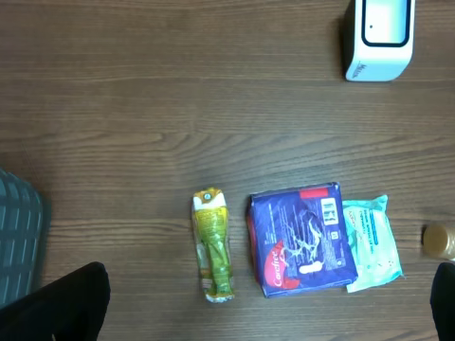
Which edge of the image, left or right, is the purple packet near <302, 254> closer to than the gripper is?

right

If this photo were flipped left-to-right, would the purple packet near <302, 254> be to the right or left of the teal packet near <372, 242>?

right

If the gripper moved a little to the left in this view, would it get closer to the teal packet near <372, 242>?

no

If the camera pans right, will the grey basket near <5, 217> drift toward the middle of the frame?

no

